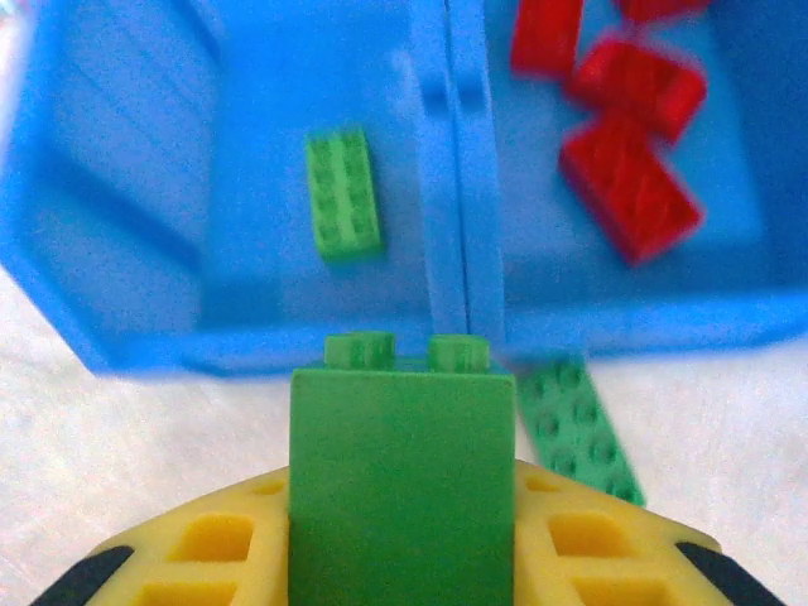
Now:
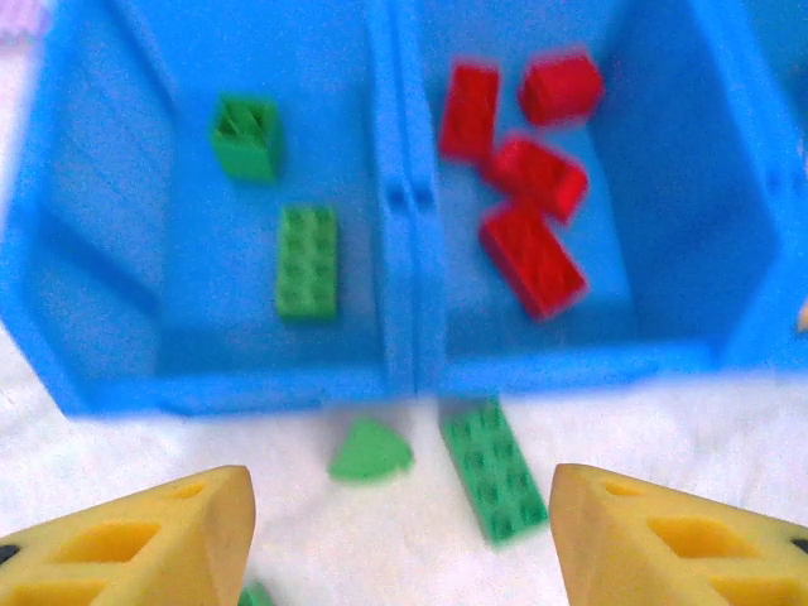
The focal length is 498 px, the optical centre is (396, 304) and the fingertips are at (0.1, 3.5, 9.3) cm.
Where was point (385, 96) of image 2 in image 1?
out of view
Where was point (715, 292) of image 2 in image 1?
out of view
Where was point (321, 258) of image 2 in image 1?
[355, 184]
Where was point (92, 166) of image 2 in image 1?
[107, 98]
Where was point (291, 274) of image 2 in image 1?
[324, 208]
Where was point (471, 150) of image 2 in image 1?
[550, 62]
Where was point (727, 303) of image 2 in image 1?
out of view
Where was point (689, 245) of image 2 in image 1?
out of view
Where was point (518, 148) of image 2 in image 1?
[609, 50]
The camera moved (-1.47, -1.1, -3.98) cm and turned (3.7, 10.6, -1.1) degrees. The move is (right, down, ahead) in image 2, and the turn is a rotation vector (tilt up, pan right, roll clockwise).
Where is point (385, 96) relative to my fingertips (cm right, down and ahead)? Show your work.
Same point in image 1: out of view, so can't triangulate
Depth by eye ≈ 20.4 cm
Right of the camera = (x - centre x) · depth / focal length = (385 - 396) · 20.4 / 498 = -0.5 cm
Down from the camera = (y - centre y) · depth / focal length = (96 - 304) · 20.4 / 498 = -8.5 cm
Offset = (right, down, depth) - fingertips = (-0.5, -8.5, 20.4) - (0.1, 3.5, 9.3) = (-0.6, -12.0, 11.1) cm
Between the fingers? no
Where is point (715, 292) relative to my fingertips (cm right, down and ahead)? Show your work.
Same point in image 1: out of view, so can't triangulate
Depth by eye ≈ 23.7 cm
Right of the camera ≈ 15.4 cm
Down from the camera ≈ -0.6 cm
Offset = (right, down, depth) - fingertips = (15.4, -0.6, 23.7) - (0.1, 3.5, 9.3) = (15.3, -4.1, 14.4) cm
Between the fingers? no
